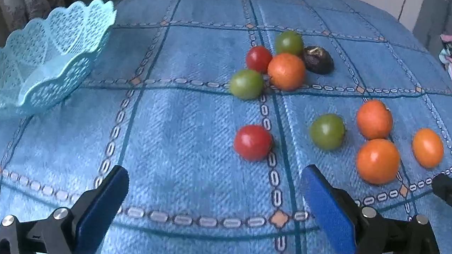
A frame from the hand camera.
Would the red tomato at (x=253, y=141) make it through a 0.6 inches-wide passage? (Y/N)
N
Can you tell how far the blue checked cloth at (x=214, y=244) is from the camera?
Somewhere near 4.6 inches.
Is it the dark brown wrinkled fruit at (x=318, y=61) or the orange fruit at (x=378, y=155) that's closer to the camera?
The closer one is the orange fruit.
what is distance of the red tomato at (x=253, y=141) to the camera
Its depth is about 5.8 inches.
